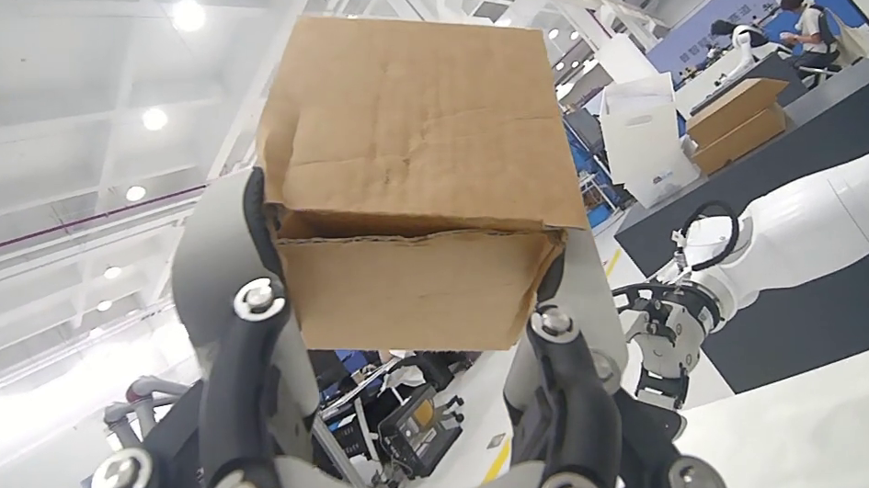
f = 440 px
**Can you tell whether the carton seen at (424, 197) is broader than 100 mm? Answer in JSON.**
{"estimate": false}

